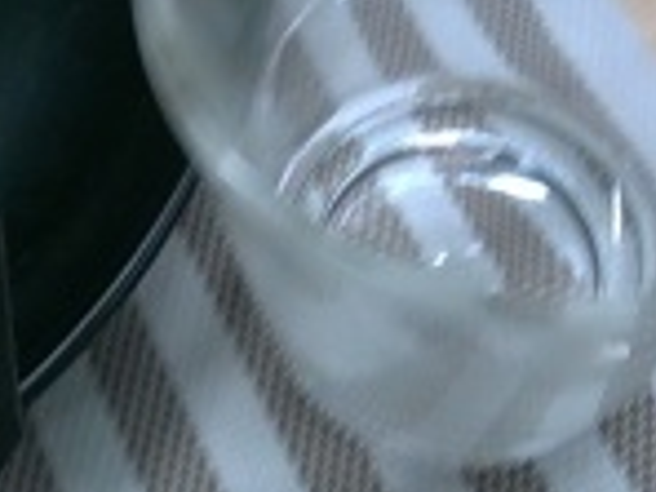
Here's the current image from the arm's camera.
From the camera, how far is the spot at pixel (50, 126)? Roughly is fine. about 17 cm
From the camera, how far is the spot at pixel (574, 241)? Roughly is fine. about 17 cm
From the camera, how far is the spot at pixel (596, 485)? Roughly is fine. about 15 cm
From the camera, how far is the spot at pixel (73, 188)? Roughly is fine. about 16 cm
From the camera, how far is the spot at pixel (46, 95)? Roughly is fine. about 17 cm
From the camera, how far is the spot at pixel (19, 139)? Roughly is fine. about 17 cm
